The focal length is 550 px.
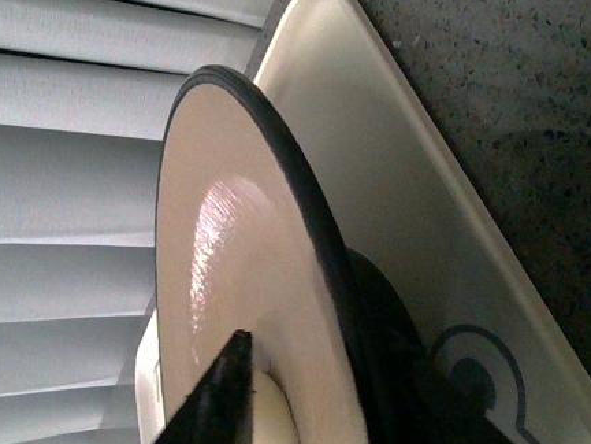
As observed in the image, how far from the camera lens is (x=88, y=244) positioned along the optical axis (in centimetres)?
41.3

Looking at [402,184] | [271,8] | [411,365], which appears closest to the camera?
[411,365]

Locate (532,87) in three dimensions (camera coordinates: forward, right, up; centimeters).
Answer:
(14.9, 6.3, 3.6)

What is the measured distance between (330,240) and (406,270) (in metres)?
0.106

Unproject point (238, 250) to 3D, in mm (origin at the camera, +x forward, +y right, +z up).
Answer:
(182, -19, -9)

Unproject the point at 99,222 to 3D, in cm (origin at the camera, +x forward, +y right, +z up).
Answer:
(39.0, -14.4, -0.1)

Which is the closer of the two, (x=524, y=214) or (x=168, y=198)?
(x=524, y=214)

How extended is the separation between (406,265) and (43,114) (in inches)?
9.18

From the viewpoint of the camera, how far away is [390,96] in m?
0.187

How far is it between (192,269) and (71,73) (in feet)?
0.489

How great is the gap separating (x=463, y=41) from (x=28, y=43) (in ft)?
0.713

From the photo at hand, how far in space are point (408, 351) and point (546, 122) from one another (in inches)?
3.39

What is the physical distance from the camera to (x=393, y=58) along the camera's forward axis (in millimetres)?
202

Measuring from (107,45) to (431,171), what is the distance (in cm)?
20.0

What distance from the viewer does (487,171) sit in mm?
160

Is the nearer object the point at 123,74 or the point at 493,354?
the point at 493,354

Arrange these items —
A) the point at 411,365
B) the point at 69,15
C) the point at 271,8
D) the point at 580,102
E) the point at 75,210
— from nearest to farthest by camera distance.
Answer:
the point at 411,365, the point at 580,102, the point at 69,15, the point at 271,8, the point at 75,210

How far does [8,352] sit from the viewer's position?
0.537 meters

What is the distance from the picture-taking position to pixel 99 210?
1.267ft

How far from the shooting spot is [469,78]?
16.8cm

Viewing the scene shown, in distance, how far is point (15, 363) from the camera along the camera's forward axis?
1.785 ft

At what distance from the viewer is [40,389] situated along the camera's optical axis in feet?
1.867
